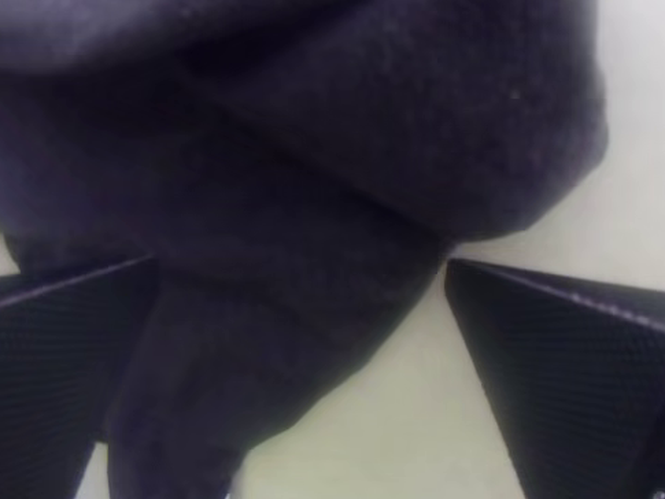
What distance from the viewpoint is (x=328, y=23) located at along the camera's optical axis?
0.309 feet

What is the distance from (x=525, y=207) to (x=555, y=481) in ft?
0.19

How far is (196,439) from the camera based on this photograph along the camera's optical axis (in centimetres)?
16.9

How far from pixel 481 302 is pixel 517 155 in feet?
0.10

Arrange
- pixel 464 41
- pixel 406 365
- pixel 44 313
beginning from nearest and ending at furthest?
1. pixel 44 313
2. pixel 464 41
3. pixel 406 365

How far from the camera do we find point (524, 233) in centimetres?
12.2

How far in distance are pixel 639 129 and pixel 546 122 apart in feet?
0.13

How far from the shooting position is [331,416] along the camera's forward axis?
0.16 metres

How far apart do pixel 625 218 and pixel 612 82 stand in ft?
0.12

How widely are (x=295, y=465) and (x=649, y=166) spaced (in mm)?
167

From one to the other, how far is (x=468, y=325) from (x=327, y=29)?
7.3cm

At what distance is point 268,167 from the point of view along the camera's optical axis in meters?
0.12

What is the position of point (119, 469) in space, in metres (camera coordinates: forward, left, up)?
(0.187, 0.094, -0.108)

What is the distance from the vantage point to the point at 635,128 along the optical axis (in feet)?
0.34

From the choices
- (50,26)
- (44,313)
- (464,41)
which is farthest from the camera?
(50,26)

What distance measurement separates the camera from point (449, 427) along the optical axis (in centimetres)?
15.0

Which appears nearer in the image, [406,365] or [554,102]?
[554,102]

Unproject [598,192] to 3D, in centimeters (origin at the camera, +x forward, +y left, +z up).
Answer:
(11.1, -7.1, 1.2)

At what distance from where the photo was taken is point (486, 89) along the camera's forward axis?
0.09 metres

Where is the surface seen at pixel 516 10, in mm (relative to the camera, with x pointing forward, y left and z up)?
(81, -38, 46)

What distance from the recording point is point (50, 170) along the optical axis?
0.485ft

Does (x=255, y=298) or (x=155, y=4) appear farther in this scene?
(x=255, y=298)
